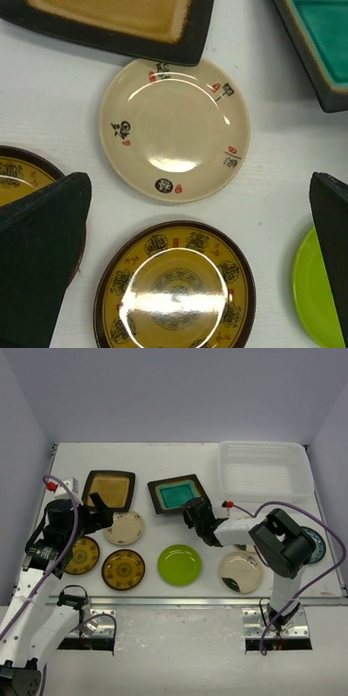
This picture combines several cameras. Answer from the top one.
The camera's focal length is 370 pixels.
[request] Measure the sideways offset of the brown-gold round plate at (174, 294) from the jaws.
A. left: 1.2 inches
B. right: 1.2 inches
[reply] A.
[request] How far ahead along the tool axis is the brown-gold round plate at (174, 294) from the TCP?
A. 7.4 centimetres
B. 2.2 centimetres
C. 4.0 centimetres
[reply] B.
